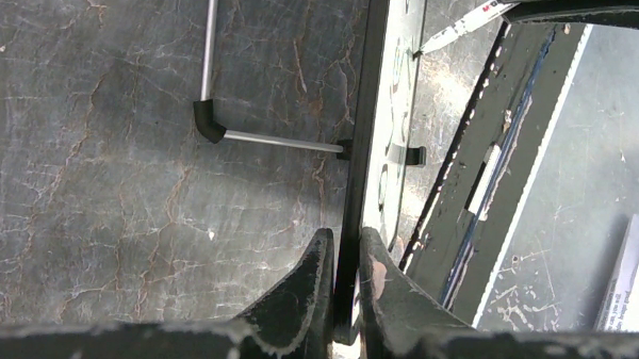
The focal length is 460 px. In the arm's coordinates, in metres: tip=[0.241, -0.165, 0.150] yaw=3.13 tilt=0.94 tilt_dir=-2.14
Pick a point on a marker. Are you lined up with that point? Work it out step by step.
Marker: pixel (490, 10)
Where the gripper would land if lowered straight down: (200, 187)
Error right in the picture ~ 0.133 m
Error up in the picture ~ 0.098 m
Picture right, in the arm's axes = (cos(yaw), sin(yaw)) = (cos(3.13), sin(3.13)) = (-1.000, 0.012)
Picture up, in the arm's axes = (-sin(yaw), cos(yaw)) = (-0.012, -1.000)
Move = error right * picture right + error up * picture up = 0.133 * (-1.000, 0.012) + 0.098 * (-0.012, -1.000) = (-0.134, -0.096) m
Goal = tip + move = (0.241, -0.165) + (-0.134, -0.096) = (0.107, -0.261) m
Length of the move = sqrt((-0.134)**2 + (-0.096)**2) = 0.165 m
Lined up (within 0.02 m)? 0.165 >= 0.02, so no
